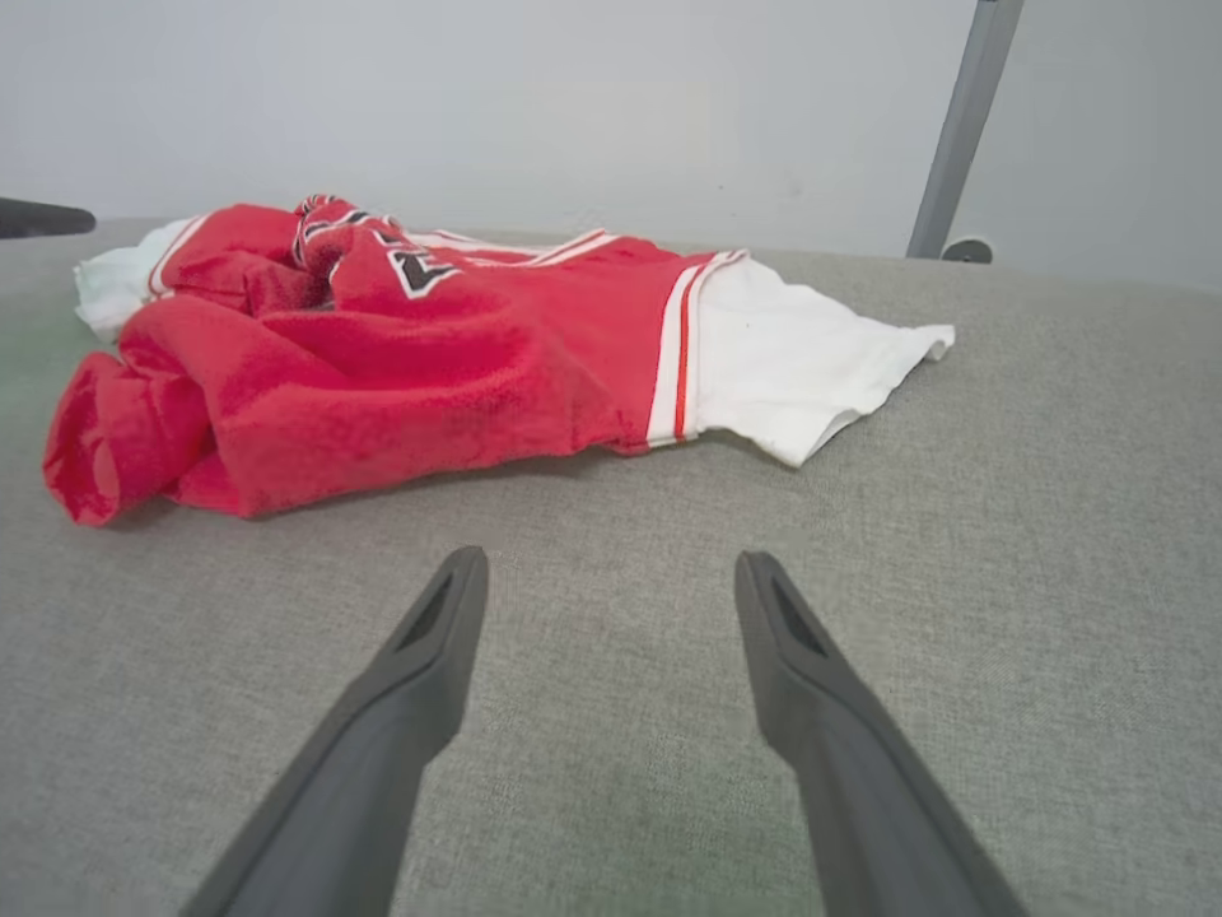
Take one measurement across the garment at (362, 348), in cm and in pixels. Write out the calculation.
True span ~ 34.7 cm
Opposite edges: (75, 375), (843, 305)
Span in the image = sqrt((843 - 75)**2 + (375 - 305)**2) = 771 px
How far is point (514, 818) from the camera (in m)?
0.173
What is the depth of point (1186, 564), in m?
0.215
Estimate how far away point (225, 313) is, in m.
0.235
